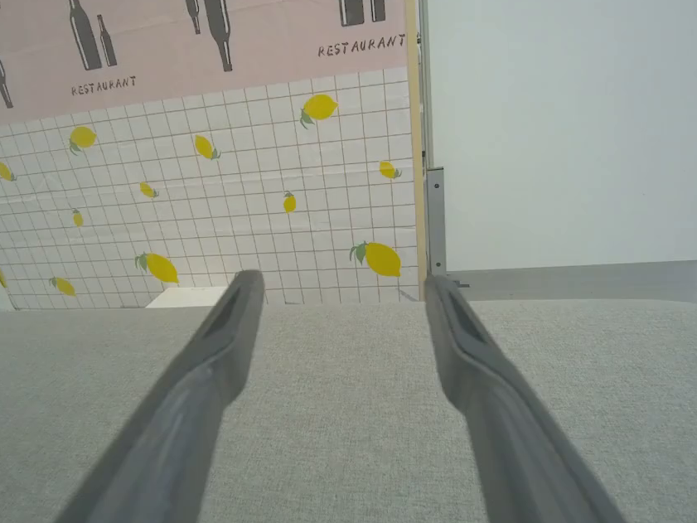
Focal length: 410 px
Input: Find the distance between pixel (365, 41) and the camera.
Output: Approx. 793 mm
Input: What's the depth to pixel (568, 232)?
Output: Approx. 1068 mm
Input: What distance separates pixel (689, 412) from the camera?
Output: Approx. 277 mm
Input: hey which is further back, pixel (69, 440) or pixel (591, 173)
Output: Pixel (591, 173)
